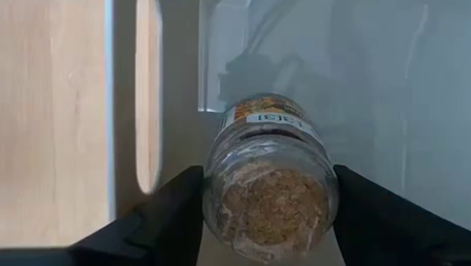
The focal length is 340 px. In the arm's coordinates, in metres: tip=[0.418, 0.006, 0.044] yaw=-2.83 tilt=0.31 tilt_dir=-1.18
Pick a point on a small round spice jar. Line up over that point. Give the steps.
Small round spice jar: at (269, 191)
Going straight down, the gripper lands at: (265, 185)
Error right in the image ≈ -0.001 m
Error up in the image ≈ 0.003 m
Image right, in the arm's axes = (cos(yaw), sin(yaw)) = (cos(-2.83), sin(-2.83)) = (-0.952, -0.307)
Image up, in the arm's axes = (-sin(yaw), cos(yaw)) = (0.307, -0.952)
Move = error right × image right + error up × image up = -0.001 × (-0.952, -0.307) + 0.003 × (0.307, -0.952) = (0.002, -0.003) m
New position = tip + move = (0.418, 0.006) + (0.002, -0.003) = (0.420, 0.003) m
Length of the move = √(0.002² + (-0.003)²) = 0.004 m
Lined up before moving (within 0.02 m)? 0.004 < 0.02, so yes
